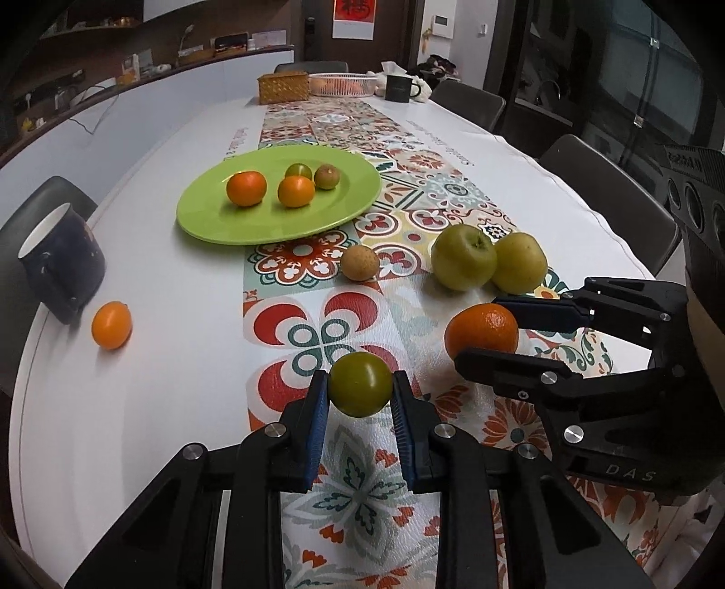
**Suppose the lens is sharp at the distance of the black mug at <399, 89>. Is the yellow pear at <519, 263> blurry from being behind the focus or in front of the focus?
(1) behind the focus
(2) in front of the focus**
(2) in front of the focus

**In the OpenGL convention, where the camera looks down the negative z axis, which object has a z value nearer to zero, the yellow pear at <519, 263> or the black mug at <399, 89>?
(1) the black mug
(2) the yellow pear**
(2) the yellow pear

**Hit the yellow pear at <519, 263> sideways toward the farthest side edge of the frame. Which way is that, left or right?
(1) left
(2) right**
(1) left

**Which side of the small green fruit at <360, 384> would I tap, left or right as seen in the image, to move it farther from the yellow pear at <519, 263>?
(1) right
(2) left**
(1) right

